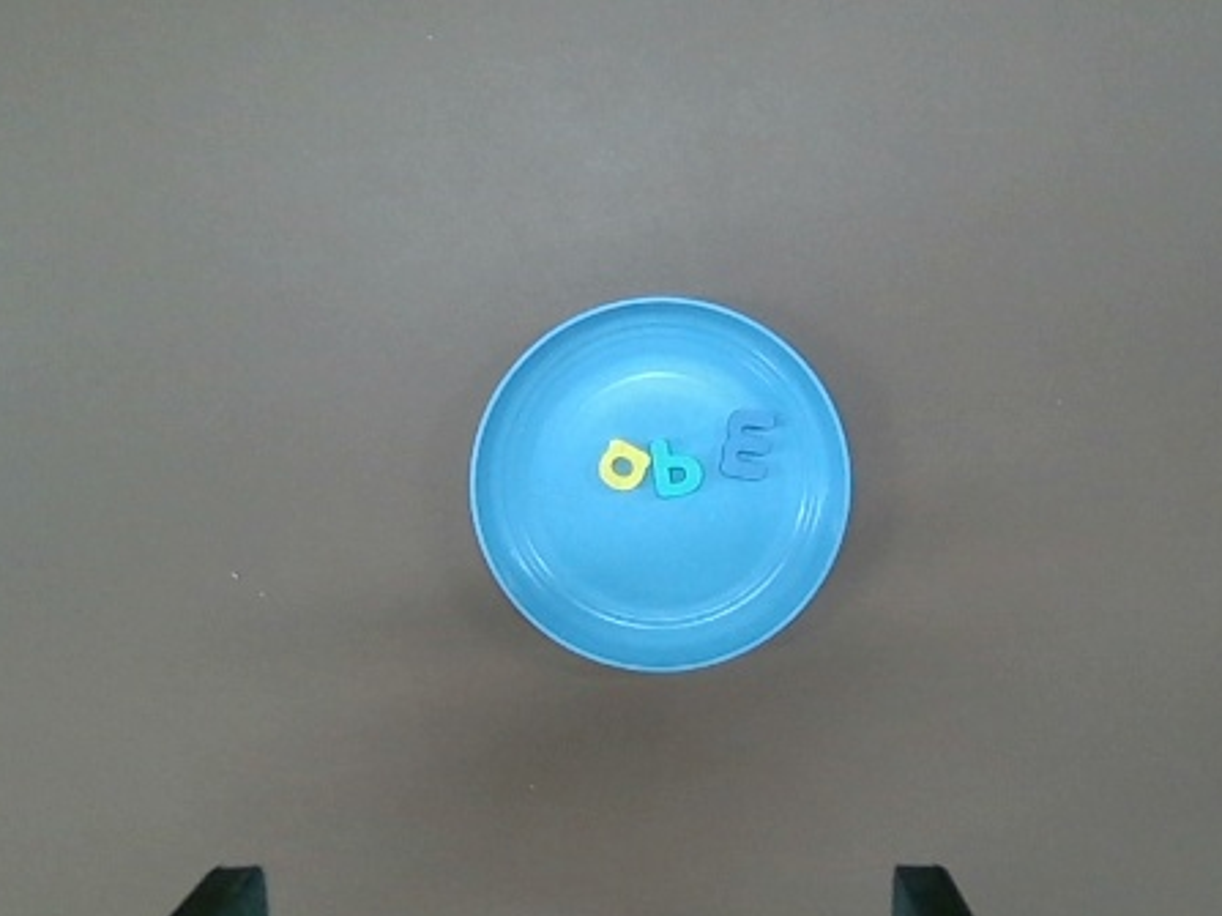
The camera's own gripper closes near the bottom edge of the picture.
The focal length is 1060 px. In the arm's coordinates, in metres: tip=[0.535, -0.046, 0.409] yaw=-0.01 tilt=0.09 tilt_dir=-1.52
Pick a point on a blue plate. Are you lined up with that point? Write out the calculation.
Blue plate: pixel (657, 452)
Where the gripper would land: (626, 468)
Gap right in the image: about 0.017 m
Gap up in the image: about 0.008 m
Image right, in the arm's axes = (cos(yaw), sin(yaw)) = (cos(-0.01), sin(-0.01)) = (1.000, -0.010)
Image up, in the arm's axes = (-sin(yaw), cos(yaw)) = (0.010, 1.000)
Move = gap right * image right + gap up * image up = 0.017 * (1.000, -0.010) + 0.008 * (0.010, 1.000) = (0.017, 0.008) m
New position = tip + move = (0.535, -0.046) + (0.017, 0.008) = (0.552, -0.038) m
Length of the move = sqrt(0.017^2 + 0.008^2) = 0.019 m
Lined up (within 0.02 m)? 0.019 < 0.02, so yes
